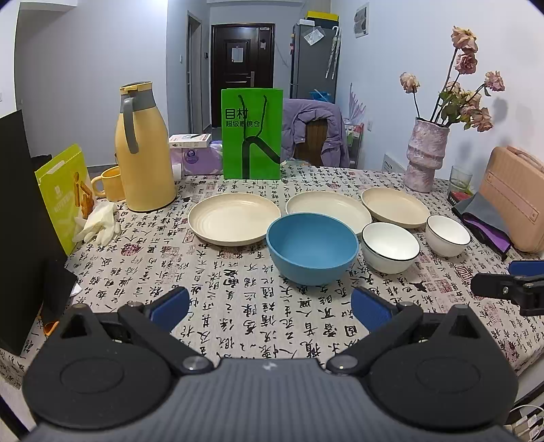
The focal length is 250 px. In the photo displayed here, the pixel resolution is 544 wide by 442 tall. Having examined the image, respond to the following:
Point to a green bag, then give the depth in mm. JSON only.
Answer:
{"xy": [252, 132], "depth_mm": 698}

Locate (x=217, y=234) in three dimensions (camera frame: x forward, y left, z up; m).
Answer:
(0.527, 0.111, -0.018)

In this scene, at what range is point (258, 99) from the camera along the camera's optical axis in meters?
0.65

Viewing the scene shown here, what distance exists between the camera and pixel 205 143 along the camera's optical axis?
72.0 centimetres

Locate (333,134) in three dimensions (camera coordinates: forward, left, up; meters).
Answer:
(1.315, -0.348, 0.506)

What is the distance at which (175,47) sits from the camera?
2.40 m

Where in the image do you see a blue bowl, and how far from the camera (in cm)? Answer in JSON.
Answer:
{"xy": [313, 247], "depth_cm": 46.7}

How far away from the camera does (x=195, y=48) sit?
3.35 meters

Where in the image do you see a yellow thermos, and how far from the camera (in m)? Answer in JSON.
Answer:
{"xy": [145, 149], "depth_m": 0.516}

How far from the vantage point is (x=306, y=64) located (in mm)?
2709

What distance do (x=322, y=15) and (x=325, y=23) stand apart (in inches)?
5.75

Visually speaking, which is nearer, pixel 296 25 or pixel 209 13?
pixel 296 25

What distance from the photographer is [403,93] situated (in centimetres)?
137.5

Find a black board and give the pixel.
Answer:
[24, 217]

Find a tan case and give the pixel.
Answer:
[517, 197]

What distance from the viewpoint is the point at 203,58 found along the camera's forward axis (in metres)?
3.72

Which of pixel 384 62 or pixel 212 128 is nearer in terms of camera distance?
pixel 384 62

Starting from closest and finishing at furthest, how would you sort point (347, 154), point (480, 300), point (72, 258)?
point (480, 300), point (72, 258), point (347, 154)

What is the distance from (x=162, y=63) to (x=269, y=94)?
2.46m

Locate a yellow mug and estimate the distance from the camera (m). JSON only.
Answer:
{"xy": [111, 183], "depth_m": 0.613}

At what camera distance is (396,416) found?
3.8 centimetres

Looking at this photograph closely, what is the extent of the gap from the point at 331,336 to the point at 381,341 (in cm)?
29.4

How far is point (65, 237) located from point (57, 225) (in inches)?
1.48
